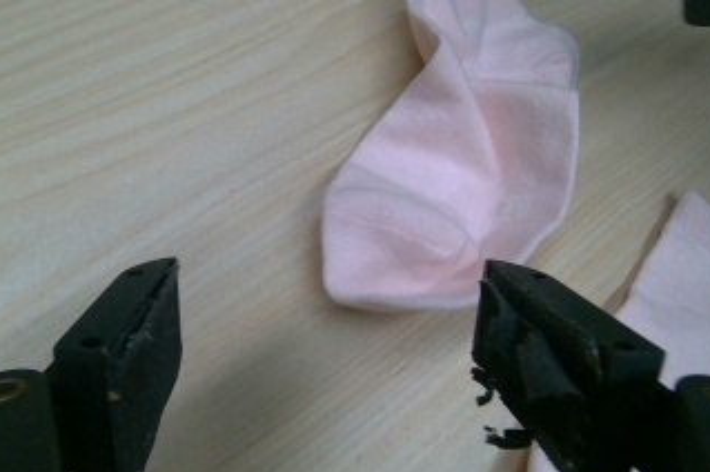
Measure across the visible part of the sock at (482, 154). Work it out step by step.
Physical size ≈ 7.2 cm
Opposite edges: (352, 154), (575, 154)
Size in the image = 575 − 352 = 223 px
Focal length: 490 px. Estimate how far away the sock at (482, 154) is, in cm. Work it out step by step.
Distance from the camera = focal length × physical size / size in the image = 490 × 7.2 / 223 = 15.8 cm
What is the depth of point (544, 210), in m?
0.16
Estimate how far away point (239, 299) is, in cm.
14.7
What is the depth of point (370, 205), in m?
0.15
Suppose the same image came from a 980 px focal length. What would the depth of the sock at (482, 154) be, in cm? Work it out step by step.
Distance from the camera = focal length × physical size / size in the image = 980 × 7.2 / 223 = 31.6 cm
